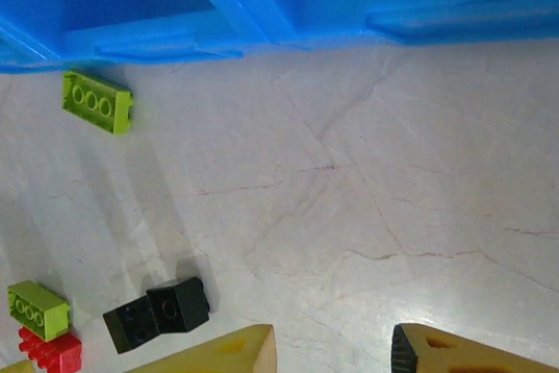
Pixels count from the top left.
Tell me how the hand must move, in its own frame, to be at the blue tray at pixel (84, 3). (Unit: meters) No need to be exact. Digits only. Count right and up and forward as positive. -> -0.14, 0.07, 0.18
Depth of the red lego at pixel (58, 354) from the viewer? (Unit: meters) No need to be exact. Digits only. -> 0.36
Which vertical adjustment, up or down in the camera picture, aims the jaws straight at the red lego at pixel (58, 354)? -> down
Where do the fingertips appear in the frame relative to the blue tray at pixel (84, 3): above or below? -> below
